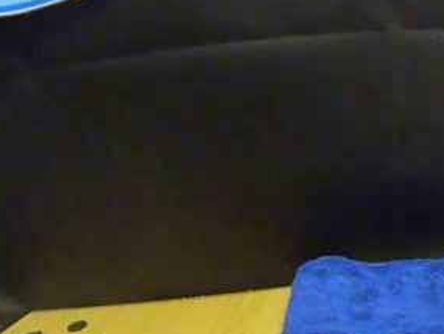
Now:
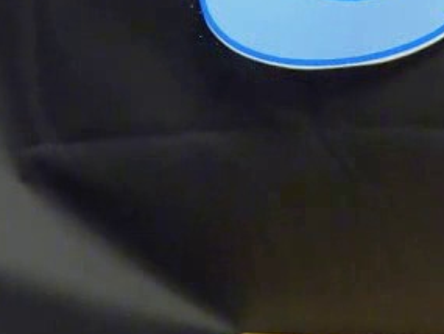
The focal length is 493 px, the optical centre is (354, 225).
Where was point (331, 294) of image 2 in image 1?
[90, 257]
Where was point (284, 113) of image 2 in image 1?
[4, 65]
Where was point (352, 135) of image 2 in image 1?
[69, 76]
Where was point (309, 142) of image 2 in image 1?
[30, 92]
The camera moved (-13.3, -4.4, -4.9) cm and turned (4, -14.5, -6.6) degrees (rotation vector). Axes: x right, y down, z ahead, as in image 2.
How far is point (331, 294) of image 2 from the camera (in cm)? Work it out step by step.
Same point in image 1: (90, 257)
Lens distortion: too large to triangulate
Estimated depth ≈ 58.0 cm
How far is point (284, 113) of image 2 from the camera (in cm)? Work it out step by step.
Same point in image 1: (4, 65)
Lens distortion: too large to triangulate
Estimated depth ≈ 47.7 cm
